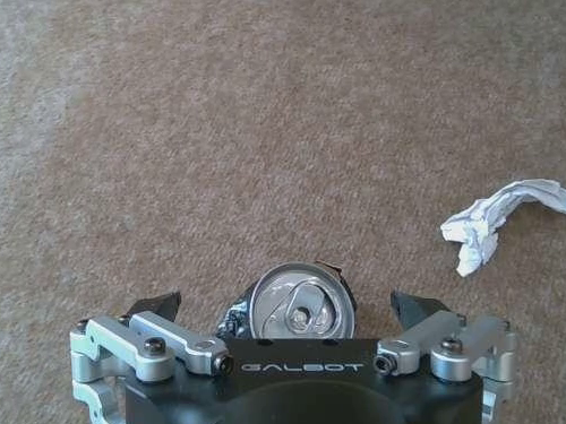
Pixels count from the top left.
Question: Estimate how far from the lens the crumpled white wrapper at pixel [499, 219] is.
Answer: about 26.3 cm

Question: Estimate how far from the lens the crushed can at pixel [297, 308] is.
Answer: about 22.3 cm

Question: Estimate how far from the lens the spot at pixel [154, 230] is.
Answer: about 28.4 cm

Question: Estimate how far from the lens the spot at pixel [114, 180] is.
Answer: about 30.0 cm

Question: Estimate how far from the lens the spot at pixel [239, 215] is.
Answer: about 28.4 cm

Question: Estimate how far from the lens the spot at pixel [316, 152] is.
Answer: about 29.8 cm

